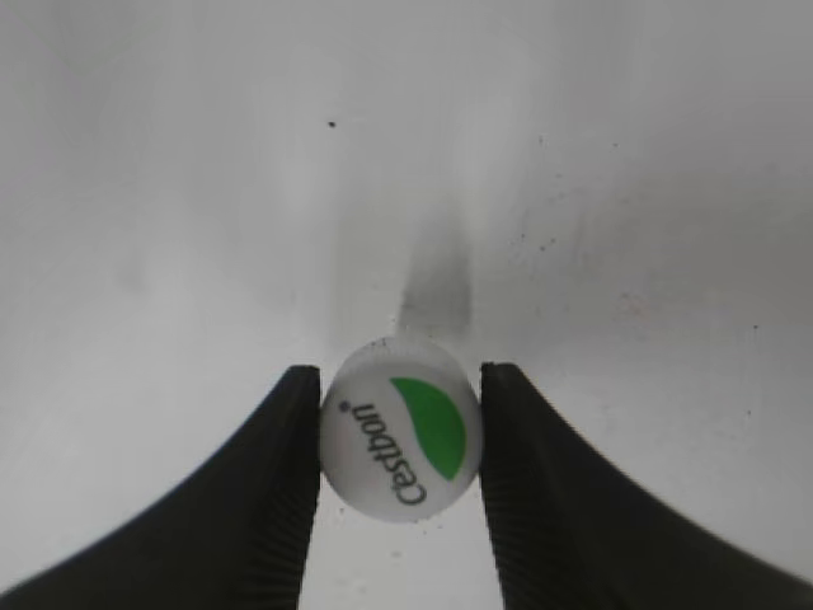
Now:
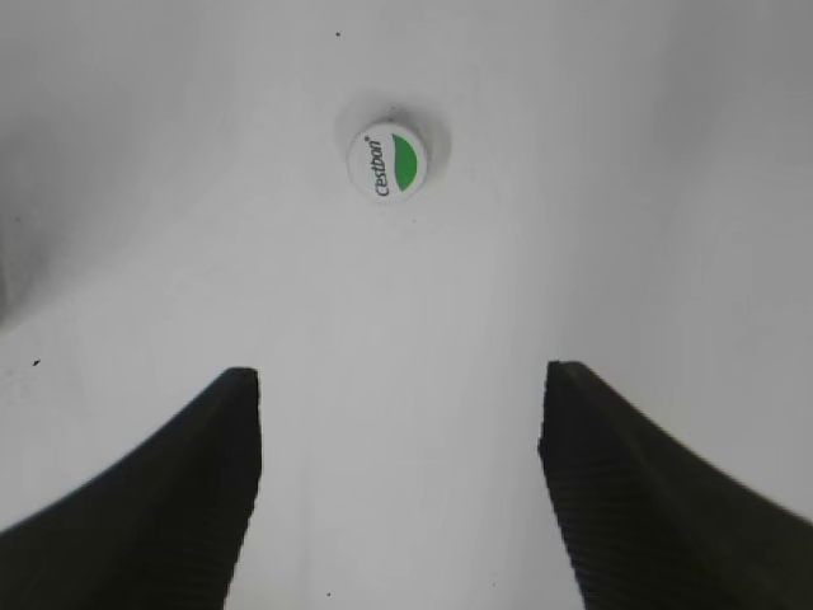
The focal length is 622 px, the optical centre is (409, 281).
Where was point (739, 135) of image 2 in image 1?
out of view
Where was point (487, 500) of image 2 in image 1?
out of view
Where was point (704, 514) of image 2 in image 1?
on the gripper
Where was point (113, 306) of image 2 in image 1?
out of view
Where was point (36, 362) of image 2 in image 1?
out of view
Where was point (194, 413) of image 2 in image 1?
on the gripper
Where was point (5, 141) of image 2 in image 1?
out of view
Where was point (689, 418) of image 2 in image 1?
out of view
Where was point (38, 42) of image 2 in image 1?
out of view
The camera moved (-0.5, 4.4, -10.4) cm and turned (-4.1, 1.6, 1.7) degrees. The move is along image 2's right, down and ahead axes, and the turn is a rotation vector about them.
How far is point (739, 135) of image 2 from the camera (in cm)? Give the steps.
Match in image 1: out of view, so can't triangulate
Depth: about 22.2 cm
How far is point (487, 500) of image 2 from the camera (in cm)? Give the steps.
Match in image 1: out of view, so can't triangulate
Depth: about 28.8 cm
